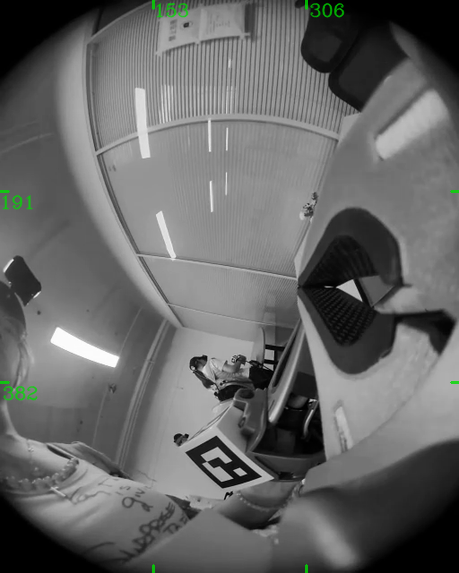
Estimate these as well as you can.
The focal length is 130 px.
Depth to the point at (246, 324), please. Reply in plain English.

Around 2.24 m.

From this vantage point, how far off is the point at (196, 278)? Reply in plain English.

That's 1.55 m.

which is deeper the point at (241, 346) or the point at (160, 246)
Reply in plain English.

The point at (241, 346) is farther.

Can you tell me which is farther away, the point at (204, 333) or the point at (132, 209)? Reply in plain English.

The point at (204, 333) lies farther out.

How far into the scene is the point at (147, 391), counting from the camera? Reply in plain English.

Roughly 2.16 m from the viewpoint.

